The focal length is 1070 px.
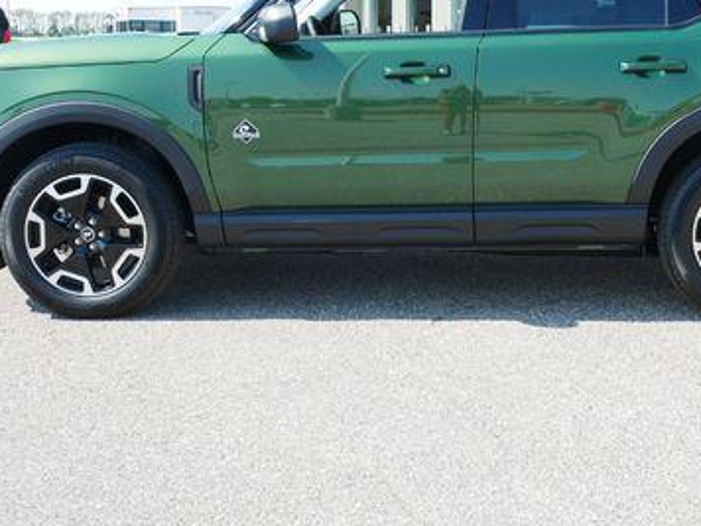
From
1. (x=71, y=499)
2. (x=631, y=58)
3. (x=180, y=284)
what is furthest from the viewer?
(x=180, y=284)

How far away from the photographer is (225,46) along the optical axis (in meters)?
4.87

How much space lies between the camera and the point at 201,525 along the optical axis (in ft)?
9.89

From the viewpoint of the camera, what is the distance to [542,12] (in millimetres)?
4751

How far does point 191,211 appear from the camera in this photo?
5009 millimetres

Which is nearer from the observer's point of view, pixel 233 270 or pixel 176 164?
pixel 176 164

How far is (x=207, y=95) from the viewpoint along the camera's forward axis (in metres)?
4.83

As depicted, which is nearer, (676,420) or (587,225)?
(676,420)

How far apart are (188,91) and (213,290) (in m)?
1.19

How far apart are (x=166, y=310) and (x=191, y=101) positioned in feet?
3.43

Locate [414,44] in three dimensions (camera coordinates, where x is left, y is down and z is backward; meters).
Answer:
(-0.29, -0.98, -4.74)

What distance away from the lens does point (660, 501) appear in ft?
9.96

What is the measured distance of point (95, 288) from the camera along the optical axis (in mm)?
5117

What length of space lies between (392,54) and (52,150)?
1658 millimetres

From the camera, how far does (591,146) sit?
4699mm

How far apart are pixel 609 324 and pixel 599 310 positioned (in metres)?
0.23

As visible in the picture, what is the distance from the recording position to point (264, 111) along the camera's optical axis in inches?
189

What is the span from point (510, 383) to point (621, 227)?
3.73 ft

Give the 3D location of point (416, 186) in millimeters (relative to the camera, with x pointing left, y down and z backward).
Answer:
(-298, -347, -4823)

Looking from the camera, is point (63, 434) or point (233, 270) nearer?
point (63, 434)

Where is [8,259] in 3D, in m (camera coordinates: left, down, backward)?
(1.57, -0.02, -5.08)

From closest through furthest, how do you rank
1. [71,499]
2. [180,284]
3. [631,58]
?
[71,499], [631,58], [180,284]

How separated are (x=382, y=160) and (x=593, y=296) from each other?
132 cm
